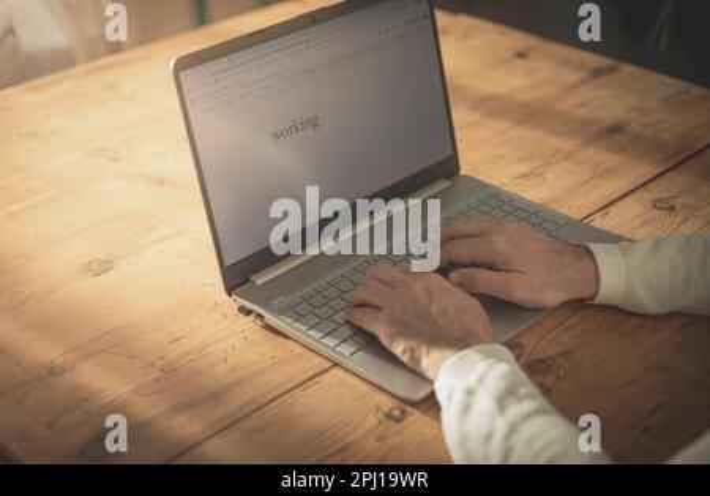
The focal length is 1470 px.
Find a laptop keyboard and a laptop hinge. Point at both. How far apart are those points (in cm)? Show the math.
Laptop keyboard: pixel (340, 288), depth ~ 152.6 cm
Laptop hinge: pixel (352, 232), depth ~ 161.9 cm
Offset across the image ~ 6.0 cm
Depth offset = 161.9 - 152.6 = 9.3 cm
Straight-line distance = sqrt(offset across the image**2 + depth offset**2) = sqrt(6.0**2 + 9.3**2) = 11.1 cm
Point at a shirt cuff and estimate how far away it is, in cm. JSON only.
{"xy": [469, 365], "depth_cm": 136.7}
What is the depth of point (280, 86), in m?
1.547
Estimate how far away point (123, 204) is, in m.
1.739
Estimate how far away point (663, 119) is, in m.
1.909
